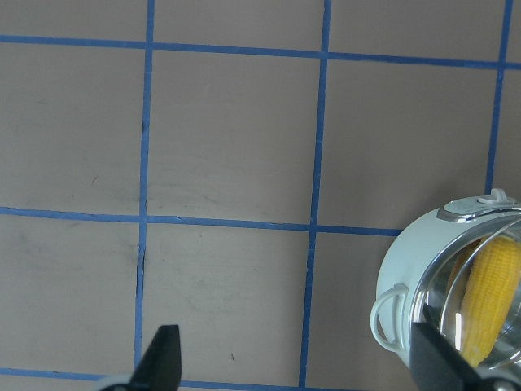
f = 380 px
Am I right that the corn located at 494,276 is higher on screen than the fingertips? Yes.
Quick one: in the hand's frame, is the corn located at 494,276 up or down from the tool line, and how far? Down 2.6 inches.
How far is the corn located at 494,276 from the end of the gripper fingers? About 15.0 inches.
